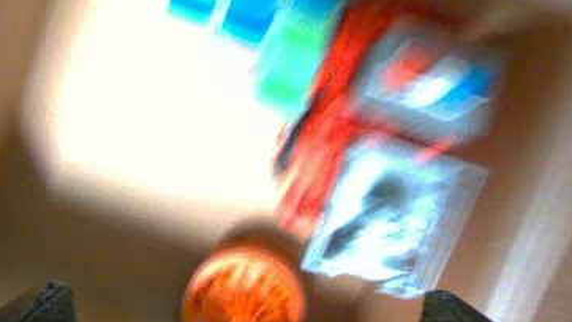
* **pixel (122, 202) farther than pixel (289, 59) by:** 6.4 cm
* **range to pixel (319, 5):** 16.5 cm
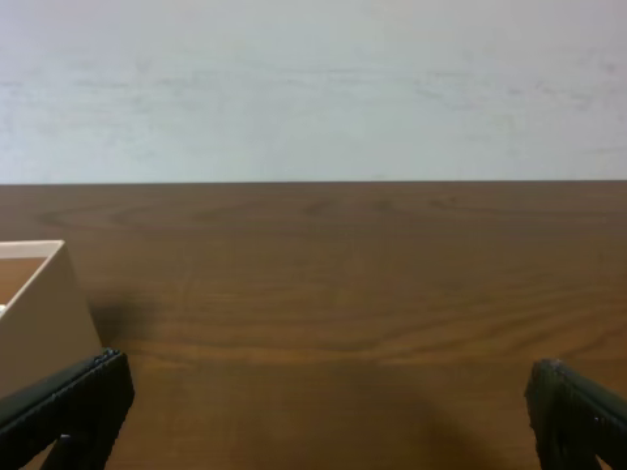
* **pixel (576, 62) farther than pixel (457, 347) by:** 19.0 cm
* **range to pixel (561, 270):** 42.0 cm
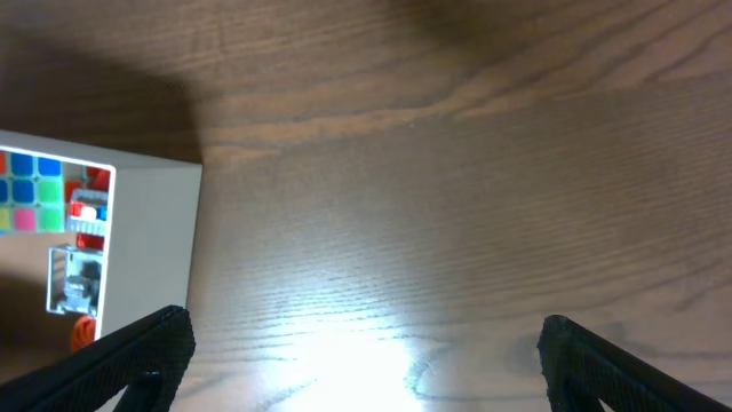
* **range to pixel (540, 308):** 29.6 cm
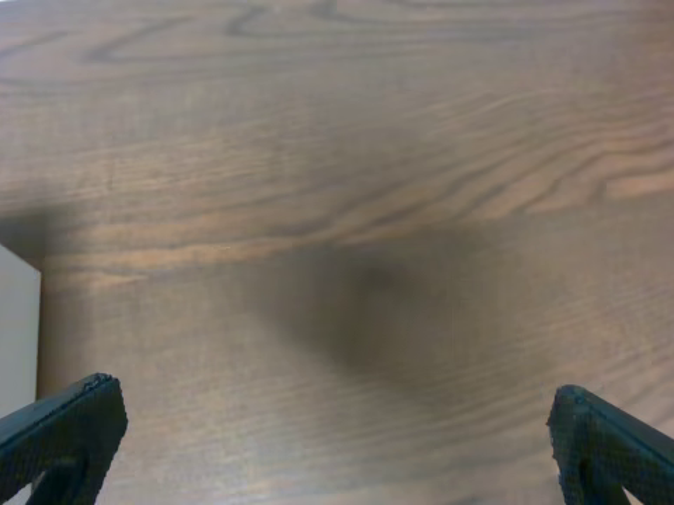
* **range to pixel (447, 246):** 34.4 cm
